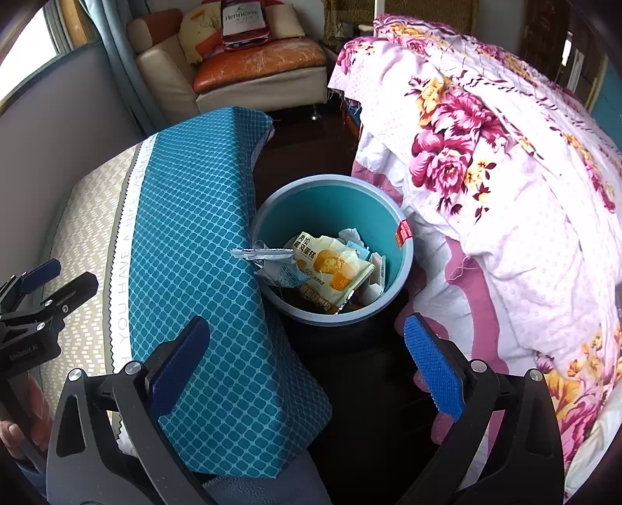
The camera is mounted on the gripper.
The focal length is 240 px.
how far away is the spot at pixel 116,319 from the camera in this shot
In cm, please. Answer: I'd say 24 centimetres.
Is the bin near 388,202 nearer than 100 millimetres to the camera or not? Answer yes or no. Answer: no
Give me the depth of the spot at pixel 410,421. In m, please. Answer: Approximately 0.50 metres.
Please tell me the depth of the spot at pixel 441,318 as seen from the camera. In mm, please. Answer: The camera is 399 millimetres from the spot at pixel 441,318.
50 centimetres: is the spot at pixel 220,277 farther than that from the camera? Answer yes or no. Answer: no
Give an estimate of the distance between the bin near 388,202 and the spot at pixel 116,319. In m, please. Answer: Best guess: 0.43 metres.
